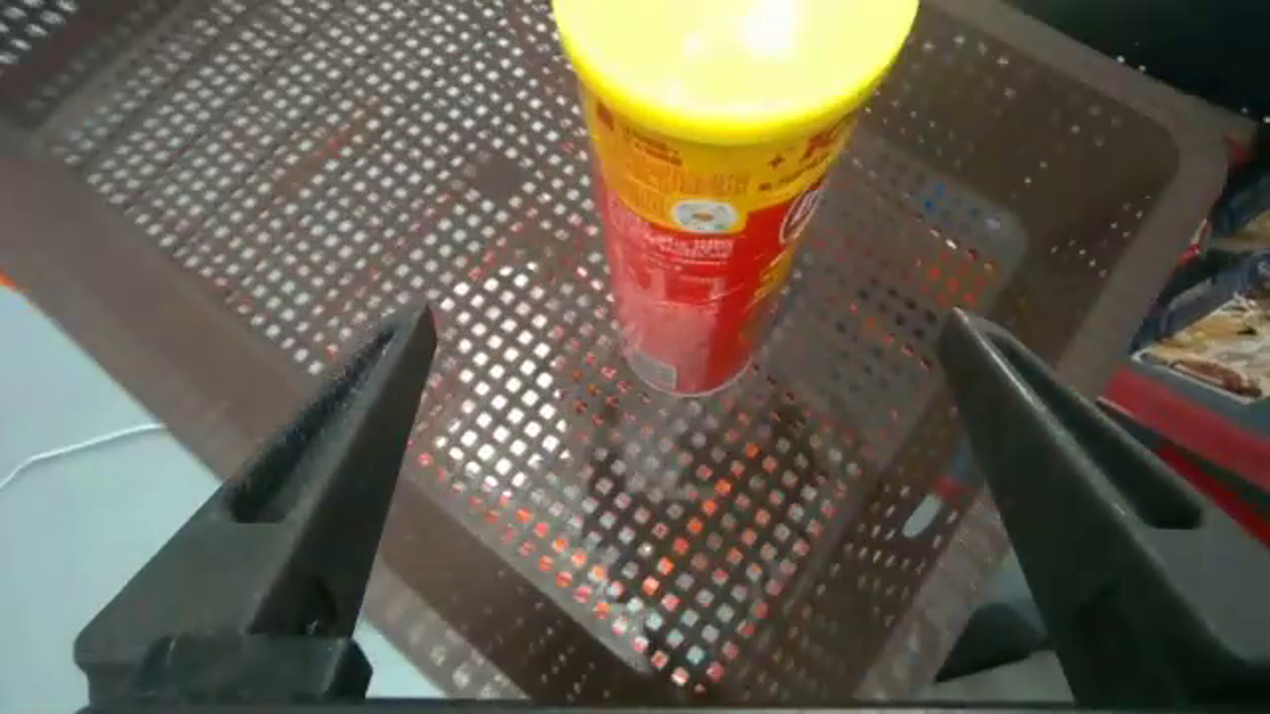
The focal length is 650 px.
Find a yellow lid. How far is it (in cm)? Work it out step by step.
Location: (725, 70)
Opposite edges: (578, 72), (884, 72)
Apparent size = 884 − 578 = 306 px
Actual size ≈ 6.2 cm
Depth = focal length × actual size / apparent size = 650 × 6.2 / 306 = 13.2 cm
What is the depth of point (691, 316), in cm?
22.4
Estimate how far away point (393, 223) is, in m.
0.343
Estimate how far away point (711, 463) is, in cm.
30.4
